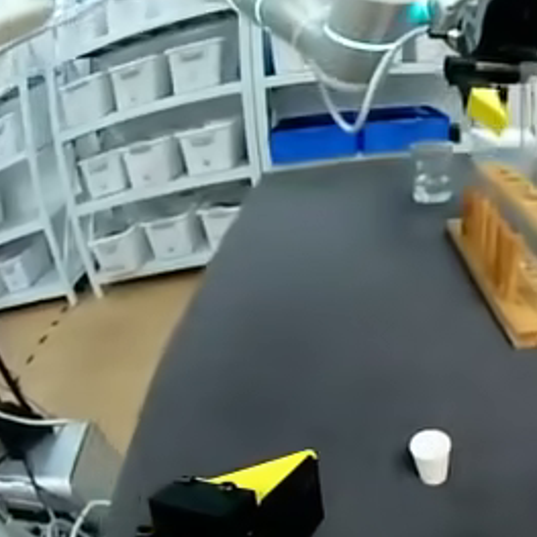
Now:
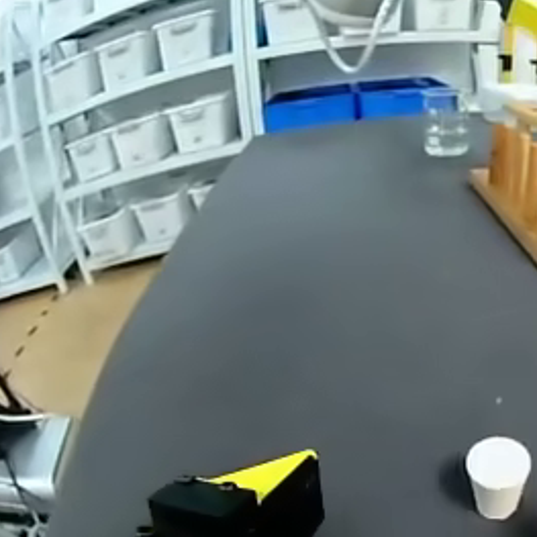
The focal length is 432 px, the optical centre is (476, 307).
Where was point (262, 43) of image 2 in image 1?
[269, 72]
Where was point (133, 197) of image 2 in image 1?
[144, 215]
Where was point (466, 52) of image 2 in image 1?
hidden
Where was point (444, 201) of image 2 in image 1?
[423, 247]
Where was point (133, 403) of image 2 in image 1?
[179, 406]
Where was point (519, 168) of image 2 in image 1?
[481, 226]
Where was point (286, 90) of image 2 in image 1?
[292, 116]
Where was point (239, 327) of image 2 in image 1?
[260, 352]
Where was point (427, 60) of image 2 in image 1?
[427, 89]
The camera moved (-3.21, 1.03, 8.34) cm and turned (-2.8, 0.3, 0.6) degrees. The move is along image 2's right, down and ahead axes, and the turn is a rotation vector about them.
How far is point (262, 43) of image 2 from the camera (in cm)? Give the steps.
Same point in image 1: (269, 72)
Lens distortion: too large to triangulate
Estimated depth ≈ 149.6 cm
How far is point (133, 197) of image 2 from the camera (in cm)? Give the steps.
Same point in image 1: (144, 215)
Lens distortion: too large to triangulate
Estimated depth ≈ 174.5 cm
